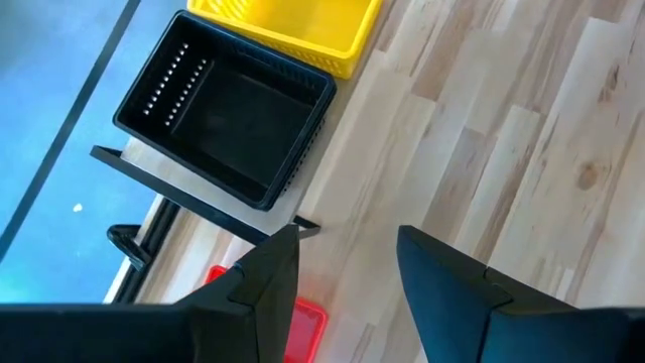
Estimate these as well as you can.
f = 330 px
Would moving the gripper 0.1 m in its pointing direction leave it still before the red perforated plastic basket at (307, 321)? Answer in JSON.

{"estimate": true}

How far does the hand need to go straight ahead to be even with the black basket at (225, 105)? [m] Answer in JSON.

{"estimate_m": 0.217}

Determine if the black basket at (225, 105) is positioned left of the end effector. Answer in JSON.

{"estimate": true}

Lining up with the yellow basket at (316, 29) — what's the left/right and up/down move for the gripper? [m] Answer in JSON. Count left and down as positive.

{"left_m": 0.019, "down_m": -0.090}

